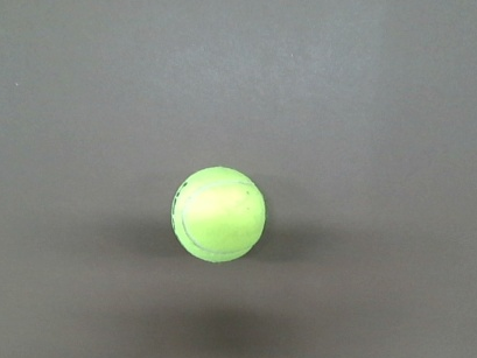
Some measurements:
the yellow-green tennis ball @ [218, 211] est. width:
6.4 centimeters
measured depth of the yellow-green tennis ball @ [218, 211]:
30.1 centimeters
